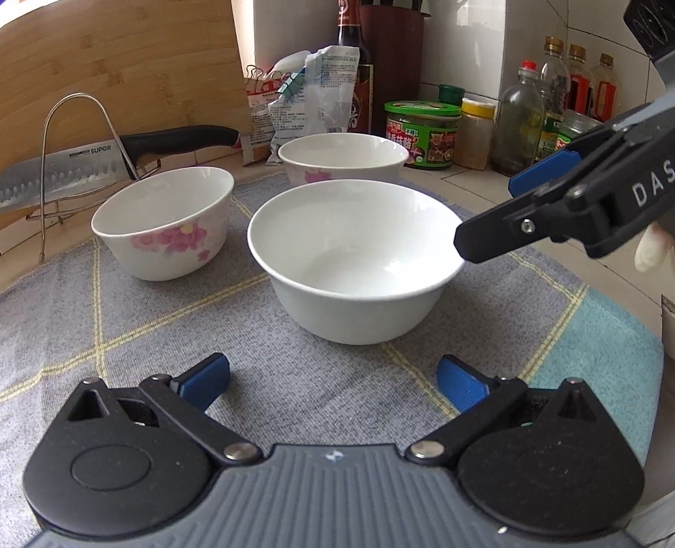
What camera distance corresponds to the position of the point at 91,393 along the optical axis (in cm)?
7.1

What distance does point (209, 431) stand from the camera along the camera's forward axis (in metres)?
0.07

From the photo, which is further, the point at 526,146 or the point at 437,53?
the point at 437,53

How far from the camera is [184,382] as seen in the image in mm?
99

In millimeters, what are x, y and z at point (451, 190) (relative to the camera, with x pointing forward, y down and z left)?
(334, -94, -127)

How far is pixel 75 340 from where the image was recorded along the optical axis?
154mm

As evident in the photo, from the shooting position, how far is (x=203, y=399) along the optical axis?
0.361 ft

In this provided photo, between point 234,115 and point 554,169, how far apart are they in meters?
0.32

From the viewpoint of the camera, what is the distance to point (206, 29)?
26.7cm

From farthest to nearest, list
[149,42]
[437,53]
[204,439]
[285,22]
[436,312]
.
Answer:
[437,53]
[285,22]
[149,42]
[436,312]
[204,439]

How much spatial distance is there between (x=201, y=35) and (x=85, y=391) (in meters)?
0.38

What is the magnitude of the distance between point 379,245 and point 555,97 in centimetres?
43.0

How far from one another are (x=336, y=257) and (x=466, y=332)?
9.2 cm

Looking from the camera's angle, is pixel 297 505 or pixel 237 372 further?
pixel 237 372

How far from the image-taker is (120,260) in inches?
6.81

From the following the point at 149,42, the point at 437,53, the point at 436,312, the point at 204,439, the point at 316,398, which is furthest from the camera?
the point at 437,53

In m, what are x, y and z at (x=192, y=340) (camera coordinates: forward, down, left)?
(0.164, 0.037, 0.082)

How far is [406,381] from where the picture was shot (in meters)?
0.15

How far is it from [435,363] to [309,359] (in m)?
0.07

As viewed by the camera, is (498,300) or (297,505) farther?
(498,300)

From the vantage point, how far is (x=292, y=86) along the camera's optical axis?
0.34m

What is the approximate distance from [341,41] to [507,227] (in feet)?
1.27

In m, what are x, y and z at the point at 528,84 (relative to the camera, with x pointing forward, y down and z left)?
(0.318, -0.259, -0.260)
